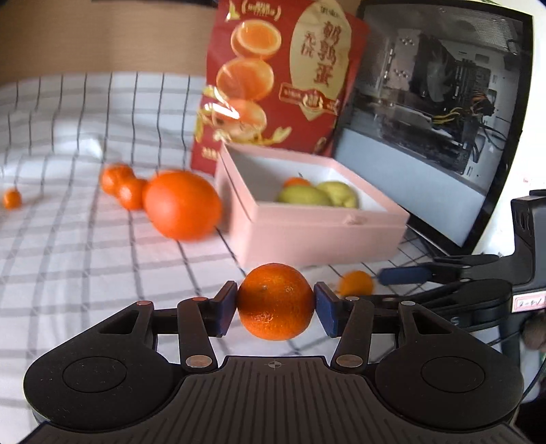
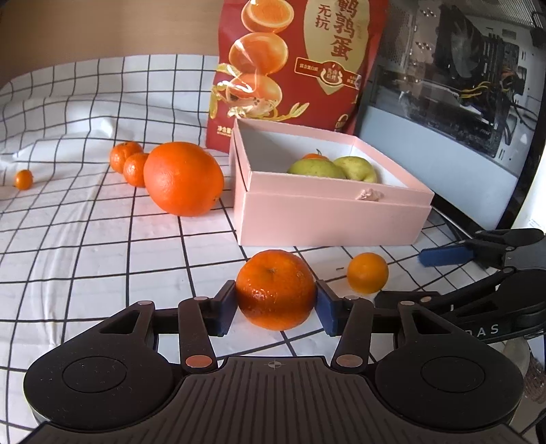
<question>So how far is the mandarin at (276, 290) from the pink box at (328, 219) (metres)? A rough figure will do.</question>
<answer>0.11 m.</answer>
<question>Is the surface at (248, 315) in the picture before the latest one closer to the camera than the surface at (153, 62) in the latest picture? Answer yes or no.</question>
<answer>Yes.</answer>
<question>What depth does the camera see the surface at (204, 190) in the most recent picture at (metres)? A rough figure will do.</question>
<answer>0.22 m.</answer>
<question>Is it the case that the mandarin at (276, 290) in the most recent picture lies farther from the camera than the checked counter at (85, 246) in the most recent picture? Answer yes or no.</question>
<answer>No.</answer>
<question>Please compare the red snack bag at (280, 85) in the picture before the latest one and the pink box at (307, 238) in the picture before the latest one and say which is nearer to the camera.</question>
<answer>The pink box.</answer>
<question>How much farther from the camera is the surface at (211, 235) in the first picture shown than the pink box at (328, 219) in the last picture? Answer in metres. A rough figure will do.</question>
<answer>0.05 m.</answer>
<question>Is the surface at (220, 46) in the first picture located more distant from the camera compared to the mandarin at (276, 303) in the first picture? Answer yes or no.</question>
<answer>Yes.</answer>
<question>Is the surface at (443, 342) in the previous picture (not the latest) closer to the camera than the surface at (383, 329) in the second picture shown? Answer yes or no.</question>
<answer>Yes.</answer>
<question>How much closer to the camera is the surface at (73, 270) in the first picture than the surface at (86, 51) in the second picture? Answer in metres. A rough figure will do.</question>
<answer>0.10 m.</answer>
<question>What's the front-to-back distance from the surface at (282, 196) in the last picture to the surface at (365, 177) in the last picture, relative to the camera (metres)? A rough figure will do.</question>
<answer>0.09 m.</answer>
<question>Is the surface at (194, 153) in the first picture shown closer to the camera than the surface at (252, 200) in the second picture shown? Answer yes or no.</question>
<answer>No.</answer>
